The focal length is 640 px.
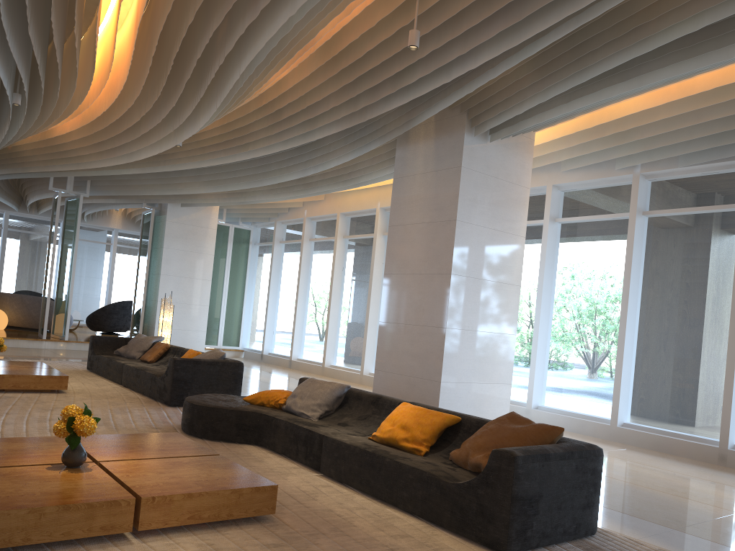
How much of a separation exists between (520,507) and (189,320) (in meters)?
13.0

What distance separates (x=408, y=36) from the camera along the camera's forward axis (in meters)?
5.35

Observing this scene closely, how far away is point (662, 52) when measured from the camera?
5.34m

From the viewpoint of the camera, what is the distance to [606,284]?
28.5 ft

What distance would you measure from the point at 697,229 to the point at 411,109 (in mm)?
3825

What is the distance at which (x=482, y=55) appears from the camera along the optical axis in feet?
18.0

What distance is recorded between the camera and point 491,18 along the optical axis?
205 inches

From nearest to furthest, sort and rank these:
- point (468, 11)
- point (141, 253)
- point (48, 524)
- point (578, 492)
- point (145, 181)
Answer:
point (48, 524) < point (578, 492) < point (468, 11) < point (145, 181) < point (141, 253)

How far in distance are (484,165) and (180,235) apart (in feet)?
31.5

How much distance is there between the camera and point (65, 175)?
42.2 feet

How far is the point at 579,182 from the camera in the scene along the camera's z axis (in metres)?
9.08

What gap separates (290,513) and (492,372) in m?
4.42

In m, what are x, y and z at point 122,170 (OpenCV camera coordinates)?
(-4.49, -1.92, 12.04)

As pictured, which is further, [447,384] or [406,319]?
[406,319]

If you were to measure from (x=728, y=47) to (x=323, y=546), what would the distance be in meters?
4.67

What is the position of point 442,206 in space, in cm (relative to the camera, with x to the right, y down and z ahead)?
(89, -82, 760)

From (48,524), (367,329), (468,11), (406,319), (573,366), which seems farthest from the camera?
(367,329)

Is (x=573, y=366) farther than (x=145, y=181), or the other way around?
(x=145, y=181)

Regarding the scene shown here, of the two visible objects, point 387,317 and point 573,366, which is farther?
point 573,366

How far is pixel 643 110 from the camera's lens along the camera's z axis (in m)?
7.48

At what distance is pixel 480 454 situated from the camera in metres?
4.12

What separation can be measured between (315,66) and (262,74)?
1.94 feet

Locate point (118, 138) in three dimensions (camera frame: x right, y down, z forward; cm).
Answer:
(-400, -219, 1059)
